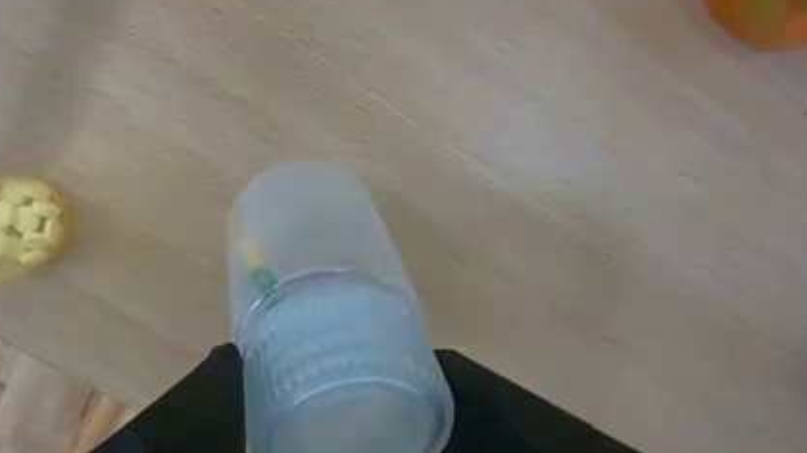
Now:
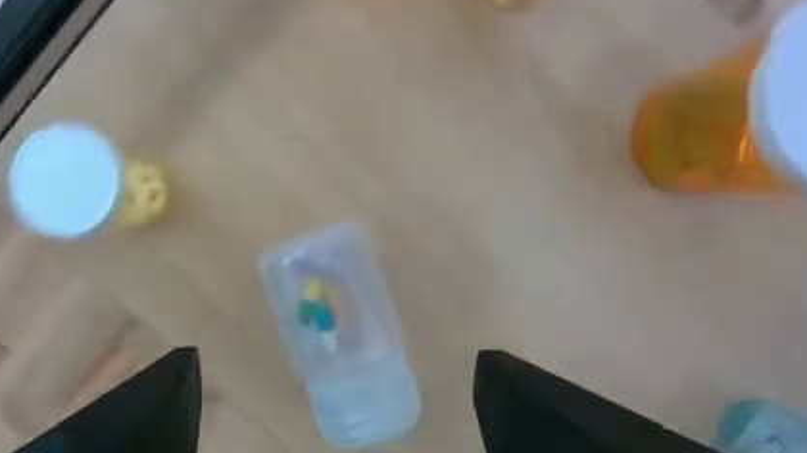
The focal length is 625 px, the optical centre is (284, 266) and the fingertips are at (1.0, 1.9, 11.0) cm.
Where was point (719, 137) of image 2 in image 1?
out of view
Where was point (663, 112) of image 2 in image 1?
out of view
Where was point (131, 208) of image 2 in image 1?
[18, 242]
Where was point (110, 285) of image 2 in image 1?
[32, 341]
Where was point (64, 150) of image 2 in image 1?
out of view
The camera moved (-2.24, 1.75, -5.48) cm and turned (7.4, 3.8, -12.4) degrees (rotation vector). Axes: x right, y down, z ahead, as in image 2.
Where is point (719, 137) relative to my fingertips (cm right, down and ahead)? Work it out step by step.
Match in image 1: out of view, so can't triangulate
Estimated depth ≈ 16.4 cm
Right of the camera ≈ 11.6 cm
Down from the camera ≈ -3.4 cm
From the fingertips = (right, down, depth) - fingertips = (11.6, -3.4, 16.4) - (1.0, 1.9, 11.0) = (10.6, -5.3, 5.4) cm
If I closed now, would that point be between the fingertips? no
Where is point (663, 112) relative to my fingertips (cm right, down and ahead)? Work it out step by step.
Match in image 1: out of view, so can't triangulate
Estimated depth ≈ 18.4 cm
Right of the camera ≈ 11.3 cm
Down from the camera ≈ -4.6 cm
From the fingertips = (right, down, depth) - fingertips = (11.3, -4.6, 18.4) - (1.0, 1.9, 11.0) = (10.3, -6.5, 7.4) cm
If I closed now, would that point be between the fingertips? no
